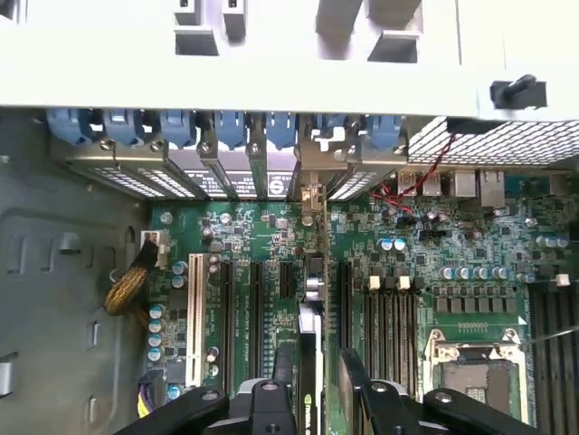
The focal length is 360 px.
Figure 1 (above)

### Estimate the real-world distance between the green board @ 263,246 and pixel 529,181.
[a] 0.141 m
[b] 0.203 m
[b]

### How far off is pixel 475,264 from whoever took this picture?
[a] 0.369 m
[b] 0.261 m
[b]

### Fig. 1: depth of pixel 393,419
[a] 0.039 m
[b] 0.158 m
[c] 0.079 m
[c]

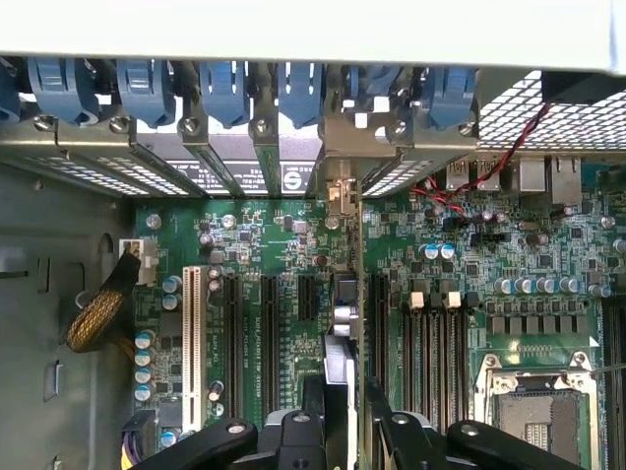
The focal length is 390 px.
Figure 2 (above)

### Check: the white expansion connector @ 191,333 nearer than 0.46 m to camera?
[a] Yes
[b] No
[a]

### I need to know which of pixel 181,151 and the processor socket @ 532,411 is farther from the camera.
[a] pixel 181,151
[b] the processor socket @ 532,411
[b]

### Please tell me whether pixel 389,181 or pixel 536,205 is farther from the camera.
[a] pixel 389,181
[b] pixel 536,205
[b]

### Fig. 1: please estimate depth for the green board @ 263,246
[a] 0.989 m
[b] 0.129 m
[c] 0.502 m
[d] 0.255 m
[d]

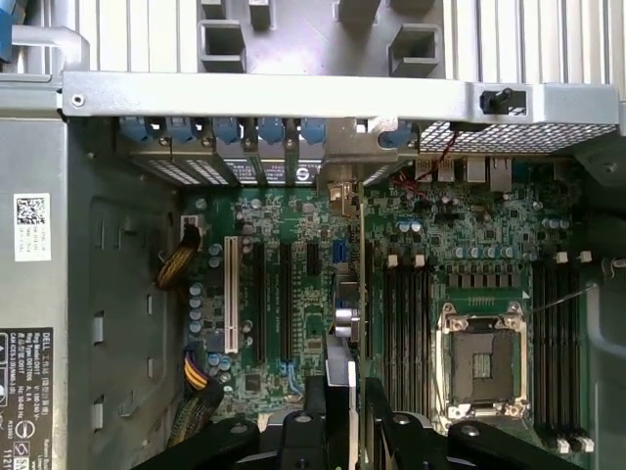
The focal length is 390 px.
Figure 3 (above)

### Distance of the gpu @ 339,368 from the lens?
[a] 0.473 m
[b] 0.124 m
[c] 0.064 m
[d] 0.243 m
[b]

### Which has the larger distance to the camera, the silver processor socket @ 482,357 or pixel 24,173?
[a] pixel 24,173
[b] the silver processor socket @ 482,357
[b]

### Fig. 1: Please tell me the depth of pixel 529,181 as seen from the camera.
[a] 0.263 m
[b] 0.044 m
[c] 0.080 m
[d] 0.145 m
[a]

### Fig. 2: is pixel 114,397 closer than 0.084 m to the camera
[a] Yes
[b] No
[b]

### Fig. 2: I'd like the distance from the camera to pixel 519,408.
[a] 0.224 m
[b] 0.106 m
[a]

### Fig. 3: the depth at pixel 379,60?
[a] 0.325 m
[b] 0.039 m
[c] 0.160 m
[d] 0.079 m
[a]

